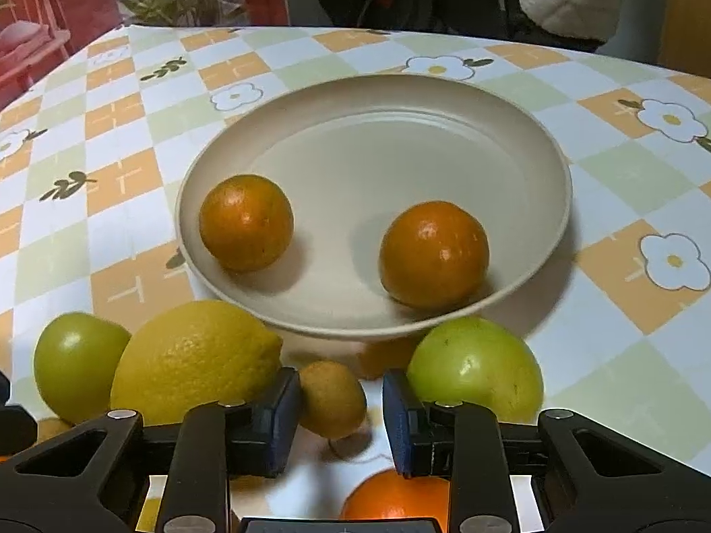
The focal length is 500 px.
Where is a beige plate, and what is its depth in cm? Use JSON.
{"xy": [360, 149], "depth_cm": 29.1}
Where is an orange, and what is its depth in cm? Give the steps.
Pixel: (435, 250)
Edge pixels: (379, 255), (488, 255)
Apparent size = 488 - 379 = 109 px
Real size ~ 4.3 cm
Distance from the camera = focal length * real size / apparent size = 500 * 4.3 / 109 = 19.7 cm
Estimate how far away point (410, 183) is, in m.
0.27
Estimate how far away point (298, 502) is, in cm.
16.9
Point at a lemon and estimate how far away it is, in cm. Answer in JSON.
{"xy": [199, 353], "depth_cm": 15.8}
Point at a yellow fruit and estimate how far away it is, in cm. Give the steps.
Pixel: (333, 399)
Edge pixels: (332, 439), (333, 361)
Apparent size = sqrt((333 - 332)**2 + (439 - 361)**2) = 78 px
Real size ~ 2.6 cm
Distance from the camera = focal length * real size / apparent size = 500 * 2.6 / 78 = 16.7 cm
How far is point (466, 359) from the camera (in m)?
0.15
